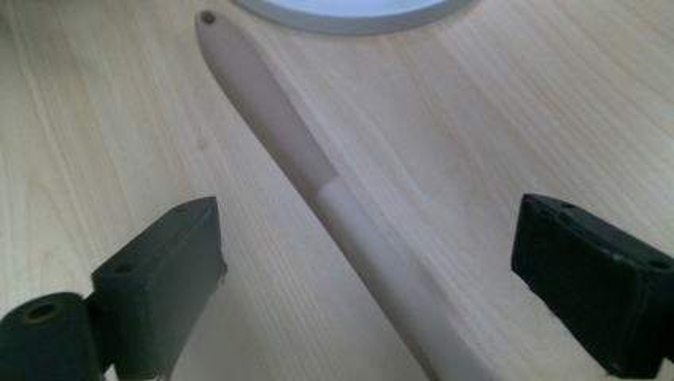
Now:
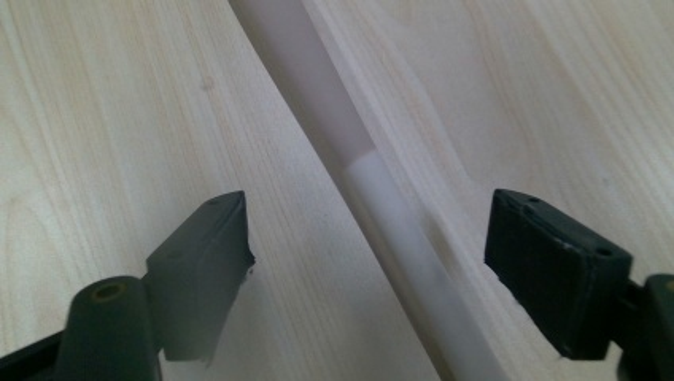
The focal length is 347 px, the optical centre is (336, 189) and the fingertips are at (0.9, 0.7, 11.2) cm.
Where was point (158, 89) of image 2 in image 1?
[163, 153]
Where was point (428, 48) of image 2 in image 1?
[377, 96]
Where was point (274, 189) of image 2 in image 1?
[262, 221]
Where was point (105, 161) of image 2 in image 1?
[122, 214]
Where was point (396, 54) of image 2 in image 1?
[352, 103]
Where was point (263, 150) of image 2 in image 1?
[251, 190]
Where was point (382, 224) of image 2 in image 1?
[353, 237]
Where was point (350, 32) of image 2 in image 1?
[313, 91]
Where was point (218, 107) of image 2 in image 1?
[212, 161]
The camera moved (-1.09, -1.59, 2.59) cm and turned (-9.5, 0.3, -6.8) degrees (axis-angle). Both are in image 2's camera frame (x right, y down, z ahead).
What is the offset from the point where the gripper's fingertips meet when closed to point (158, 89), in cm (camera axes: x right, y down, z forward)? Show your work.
In image 1: (163, 153)
Lens distortion: small
Without the rotation = (163, 153) rotated by (9.5, -0.3, 6.8) degrees = (163, 72)
Shift in y = 72 - 89 = -17 px
Pixels from centre = 72 - 189 = -117 px
Depth = (focal length * move down - pixels from centre * move ahead) / shift = (347 * (-1.59) - (-117) * 2.59) / (-17) = (-551.73 - (-303.03)) / (-17) = -248.7 / (-17) = 14.6 cm
Right of the camera = (x - centre x) * depth / focal length = (158 - 336) * 14.6 / 347 = -7.5 cm
Down from the camera = (y - centre y) * depth / focal length = (89 - 189) * 14.6 / 347 = -4.2 cm
Offset = (right, down, depth) - fingertips = (-7.5, -4.2, 14.6) - (0.9, 0.7, 11.2) = (-8.4, -4.9, 3.4) cm
Between the fingers? no
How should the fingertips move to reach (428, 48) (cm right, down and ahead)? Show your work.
In image 1: (377, 96)
Lens distortion: small
Without the rotation = (377, 96) rotated by (9.5, -0.3, 6.8) degrees = (392, 37)
Shift in x = 392 - 428 = -36 px
Pixels from centre = 392 - 336 = 56 px
Depth = (focal length * move right - pixels from centre * move ahead) / shift = (347 * (-1.09) - 56 * 2.59) / (-36) = (-378.23 - 145.04) / (-36) = -523.27 / (-36) = 14.5 cm
Right of the camera = (x - centre x) * depth / focal length = (428 - 336) * 14.5 / 347 = 3.8 cm
Down from the camera = (y - centre y) * depth / focal length = (48 - 189) * 14.5 / 347 = -5.9 cm
Offset = (right, down, depth) - fingertips = (3.8, -5.9, 14.5) - (0.9, 0.7, 11.2) = (2.9, -6.6, 3.3) cm
Between the fingers? no
